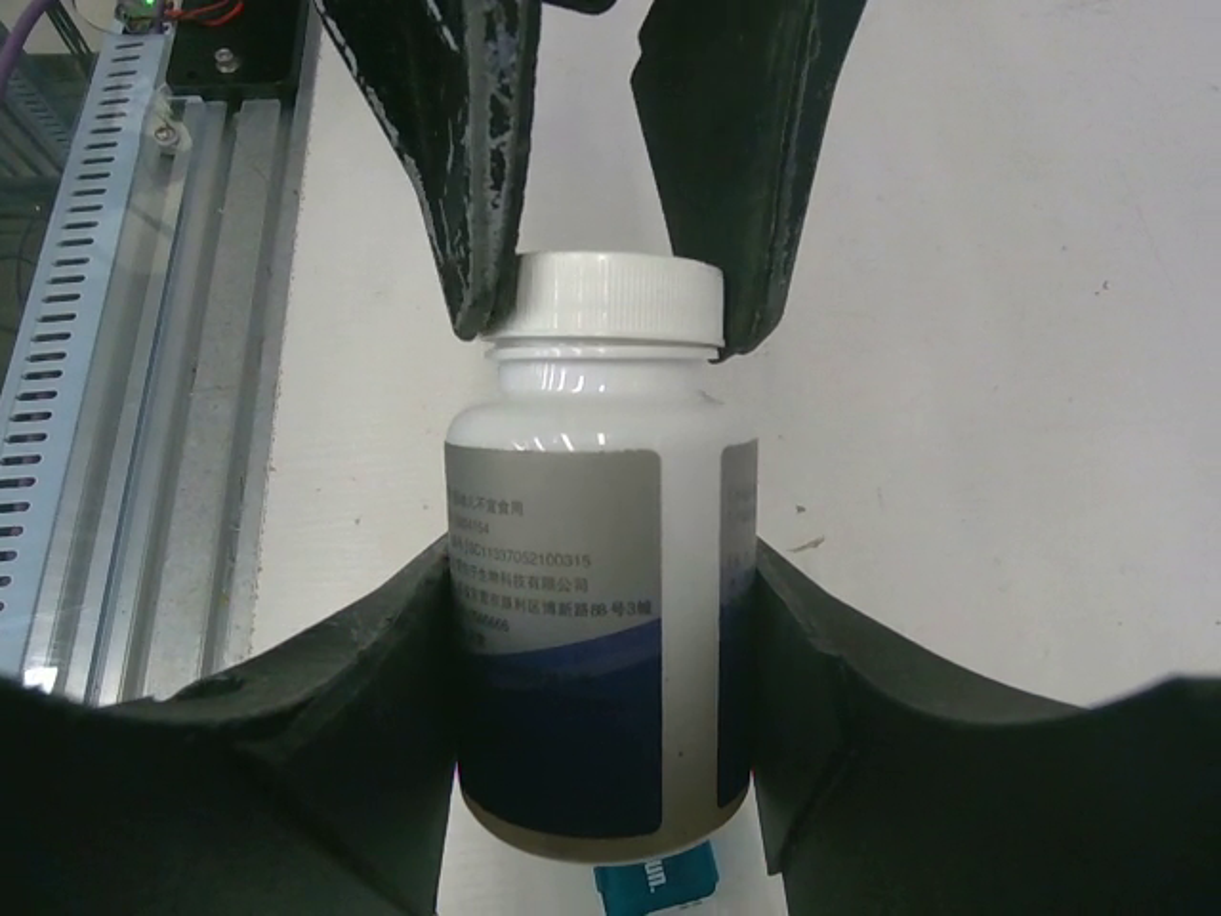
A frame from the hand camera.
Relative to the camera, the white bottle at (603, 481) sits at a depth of 3.9 inches.
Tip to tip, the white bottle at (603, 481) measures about 3.4 inches.
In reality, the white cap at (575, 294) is 0.4 inches wide.
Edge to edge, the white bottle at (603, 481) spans 1.8 inches.
